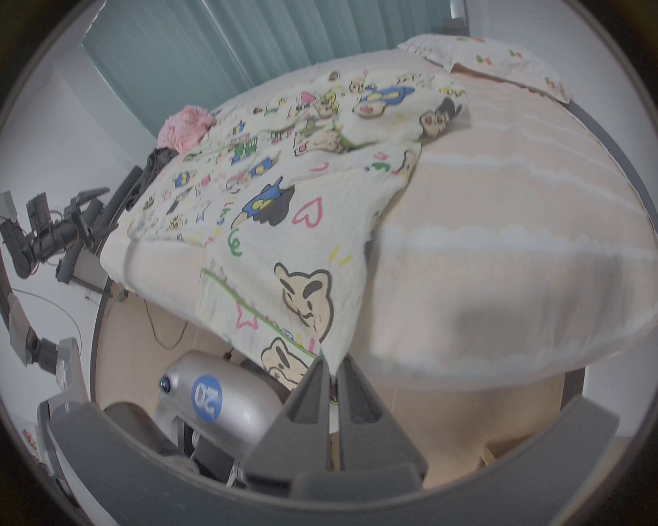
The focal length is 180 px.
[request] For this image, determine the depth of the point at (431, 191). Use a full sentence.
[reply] The camera sees the point at (431, 191) at a depth of 10.7 centimeters.
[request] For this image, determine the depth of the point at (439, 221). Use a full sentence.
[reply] The camera sees the point at (439, 221) at a depth of 9.8 centimeters.
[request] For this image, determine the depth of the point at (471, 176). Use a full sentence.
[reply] The camera sees the point at (471, 176) at a depth of 10.3 centimeters.
